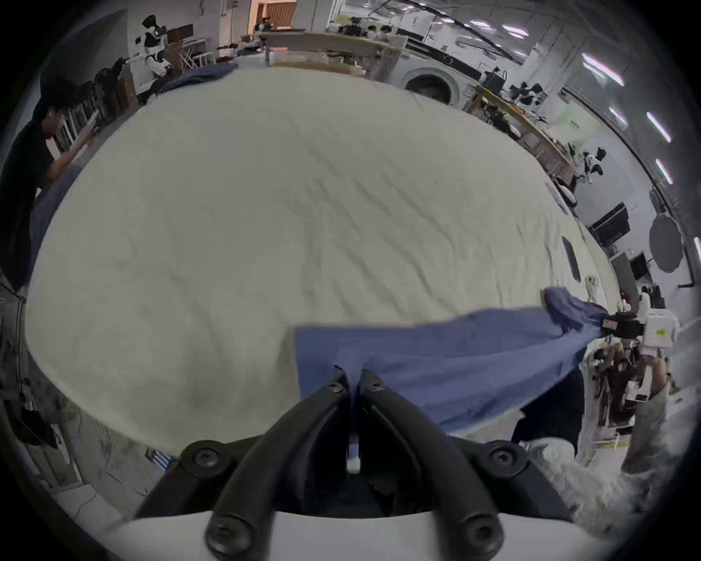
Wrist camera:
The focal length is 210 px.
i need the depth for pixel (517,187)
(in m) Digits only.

0.476

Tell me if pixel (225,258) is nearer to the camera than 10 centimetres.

no

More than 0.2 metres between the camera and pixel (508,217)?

yes

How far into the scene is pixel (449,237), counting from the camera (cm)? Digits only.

28.9

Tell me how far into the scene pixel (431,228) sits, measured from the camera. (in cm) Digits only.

28.5

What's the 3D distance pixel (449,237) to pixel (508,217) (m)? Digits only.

0.249

